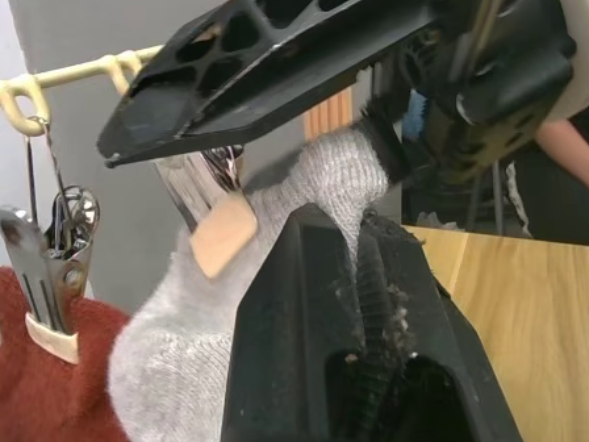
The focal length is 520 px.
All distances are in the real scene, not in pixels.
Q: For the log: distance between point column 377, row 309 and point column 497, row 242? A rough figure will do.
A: around 0.53 meters
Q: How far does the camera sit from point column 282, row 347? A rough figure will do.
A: around 0.06 meters
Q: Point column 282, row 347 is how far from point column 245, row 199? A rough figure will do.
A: around 0.05 meters
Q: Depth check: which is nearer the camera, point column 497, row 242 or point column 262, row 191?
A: point column 262, row 191
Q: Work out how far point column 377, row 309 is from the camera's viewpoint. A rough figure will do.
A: around 0.07 meters
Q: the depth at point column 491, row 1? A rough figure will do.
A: around 0.11 meters
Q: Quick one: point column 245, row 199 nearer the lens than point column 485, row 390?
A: no
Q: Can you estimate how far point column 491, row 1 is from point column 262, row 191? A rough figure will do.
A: around 0.06 meters
